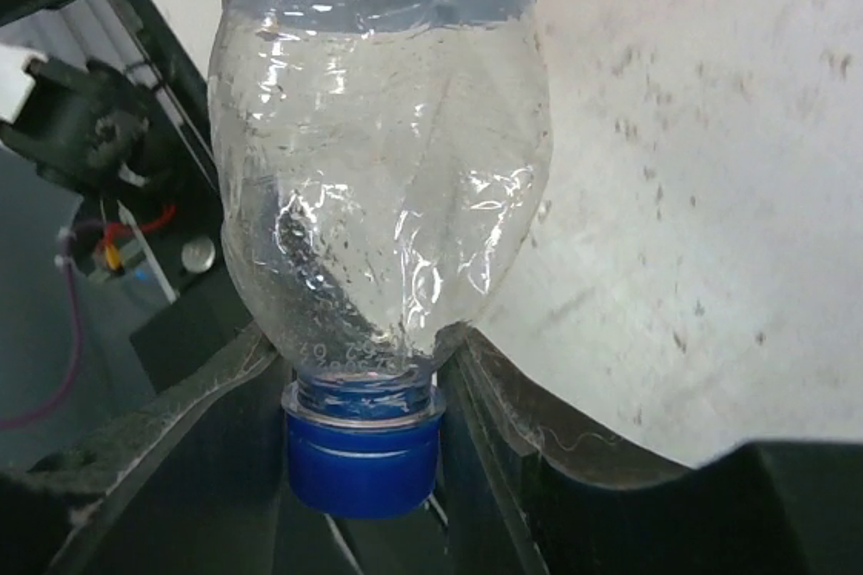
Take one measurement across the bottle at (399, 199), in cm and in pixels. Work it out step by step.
Physical size ≈ 5.3 cm
Edges: (223, 199), (539, 199)
Size in the image = 539 - 223 = 316 px
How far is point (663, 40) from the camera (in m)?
0.465
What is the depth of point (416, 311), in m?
0.107
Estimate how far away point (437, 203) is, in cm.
10.4
